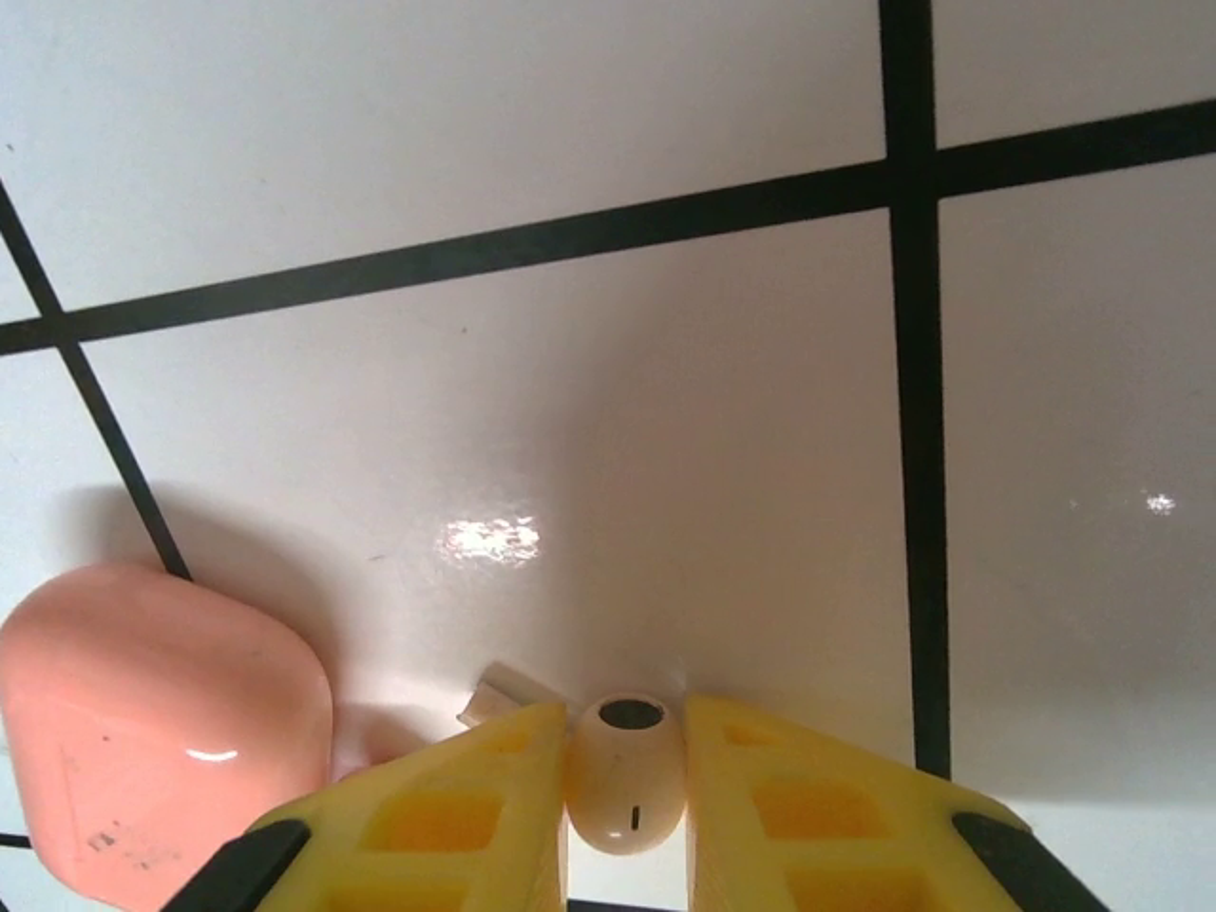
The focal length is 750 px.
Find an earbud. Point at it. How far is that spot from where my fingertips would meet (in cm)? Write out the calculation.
Where the fingertips would meet: at (624, 740), depth ~ 9.3 cm
Earbud: at (627, 745), depth ~ 8.4 cm
Ahead = object depth - fingertip depth = 8.4 - 9.3 = -0.9 cm
Right of the fingertips ~ 0.0 cm
Down from the fingertips ~ -0.3 cm
Total distance = sqrt(ahead**2 + right**2 + down**2) = sqrt((-0.9)**2 + 0.0**2 + (-0.3)**2) = 0.9 cm
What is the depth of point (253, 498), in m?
0.098
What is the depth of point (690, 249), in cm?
7.0
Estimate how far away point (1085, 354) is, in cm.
6.5
